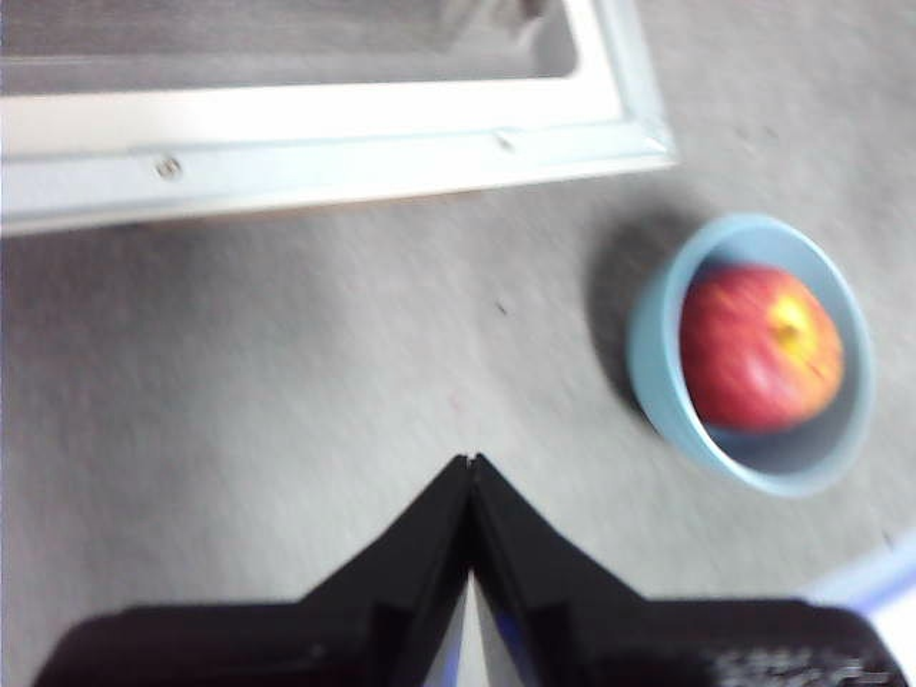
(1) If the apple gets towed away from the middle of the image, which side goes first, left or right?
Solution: right
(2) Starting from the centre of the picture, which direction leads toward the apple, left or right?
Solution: right
